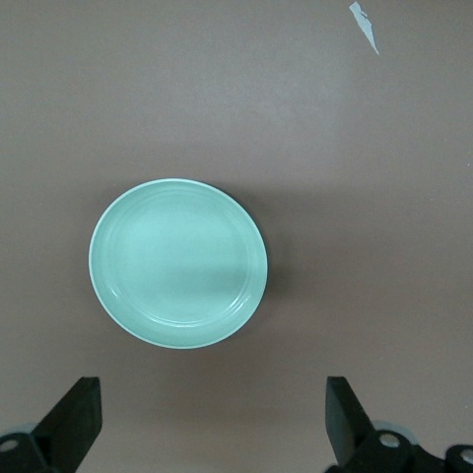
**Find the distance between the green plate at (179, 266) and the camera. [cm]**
From the viewpoint of this photo, the green plate at (179, 266) is 44.3 centimeters away.

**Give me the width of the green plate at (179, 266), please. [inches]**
The width across the green plate at (179, 266) works out to 7.7 inches.

